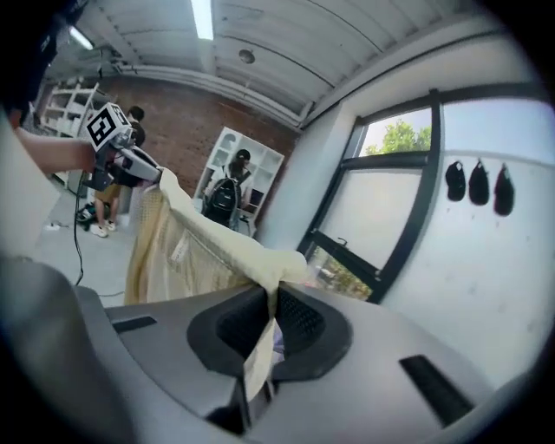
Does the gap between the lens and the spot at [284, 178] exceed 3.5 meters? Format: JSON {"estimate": false}
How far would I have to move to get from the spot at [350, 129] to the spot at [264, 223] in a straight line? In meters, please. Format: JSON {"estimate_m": 1.736}
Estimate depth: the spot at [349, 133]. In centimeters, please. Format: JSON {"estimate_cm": 123.1}
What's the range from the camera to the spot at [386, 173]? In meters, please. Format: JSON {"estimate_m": 0.819}
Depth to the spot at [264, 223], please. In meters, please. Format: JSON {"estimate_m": 2.057}
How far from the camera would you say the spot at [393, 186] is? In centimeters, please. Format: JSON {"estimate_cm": 73.9}
